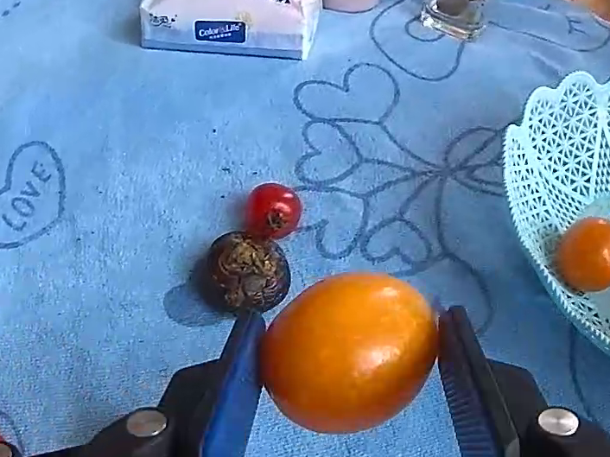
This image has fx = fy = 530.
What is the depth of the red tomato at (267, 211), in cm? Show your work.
Real span ≈ 2.8 cm
Edge pixels: (245, 211), (301, 211)
Span in the image = 301 − 245 = 56 px
Depth = focal length × real span ÷ span in the image = 530 × 2.8 ÷ 56 = 26.5 cm
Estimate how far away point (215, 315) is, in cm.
23.3
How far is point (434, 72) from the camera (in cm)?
38.3
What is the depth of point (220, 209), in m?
0.277
